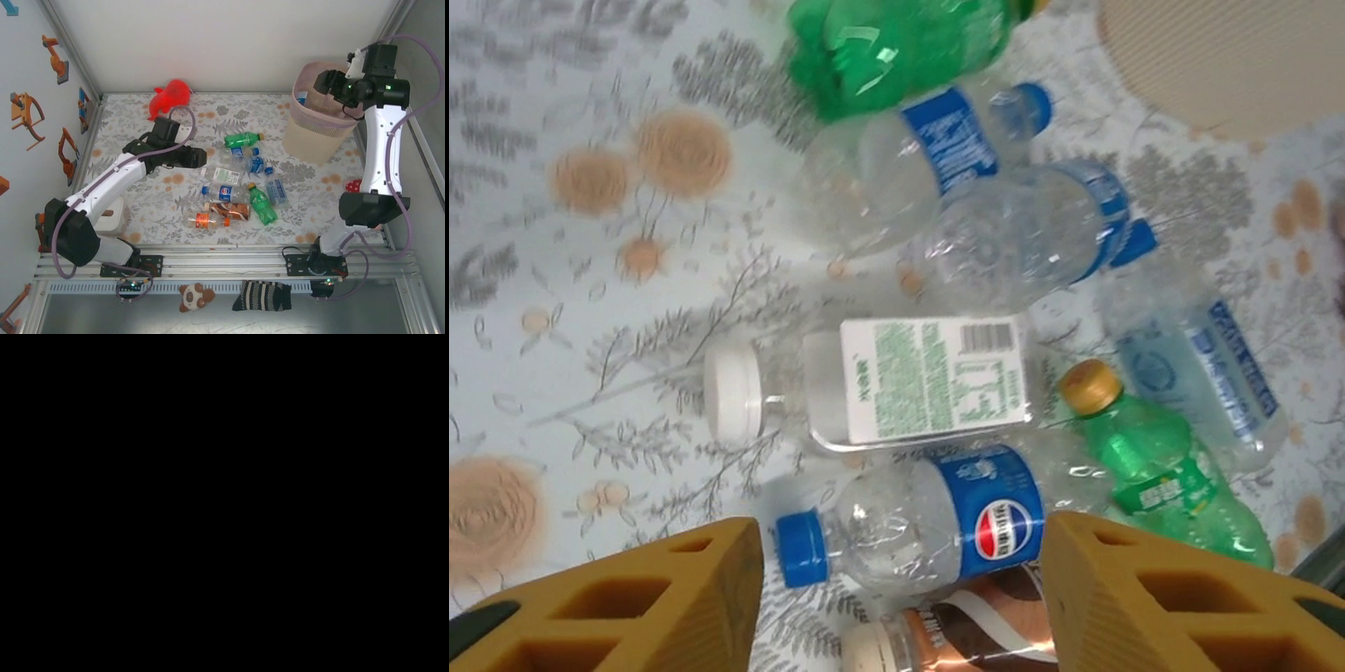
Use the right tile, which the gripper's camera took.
- the yellow cap at (1092,386) grip opening: 2.8cm
